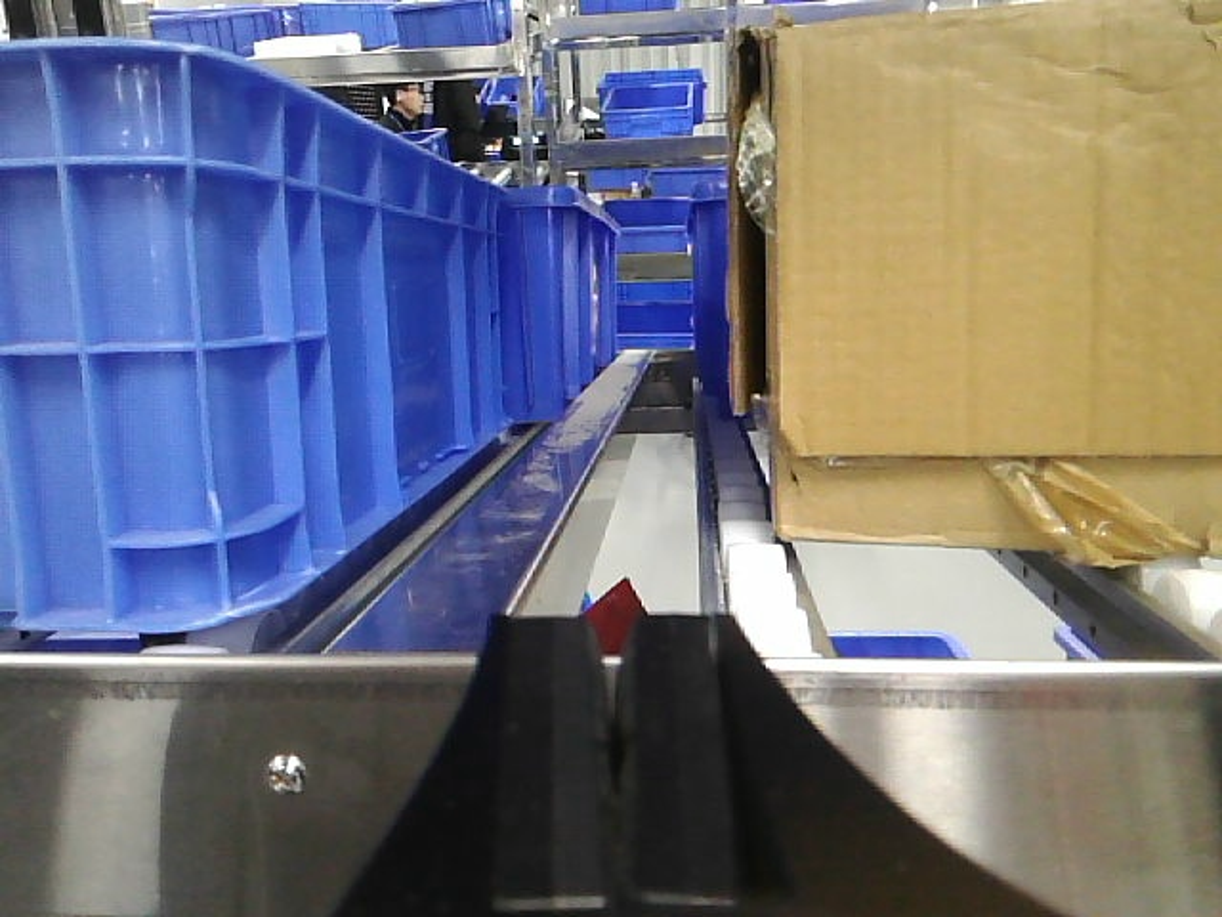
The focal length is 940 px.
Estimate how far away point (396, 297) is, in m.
0.421
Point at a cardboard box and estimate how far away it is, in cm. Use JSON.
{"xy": [974, 230], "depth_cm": 33.5}
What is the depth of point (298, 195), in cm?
31.2
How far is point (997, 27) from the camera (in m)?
0.327
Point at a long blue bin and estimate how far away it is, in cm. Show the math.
Pixel: (212, 325)
Edge pixels: (252, 65), (252, 614)
Size in pixels = 614 - 65 = 549 px
Actual size: about 16.0 cm
Depth = focal length * actual size / size in pixels = 940 * 16.0 / 549 = 27.4 cm
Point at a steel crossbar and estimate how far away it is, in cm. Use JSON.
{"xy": [231, 784], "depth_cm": 17.7}
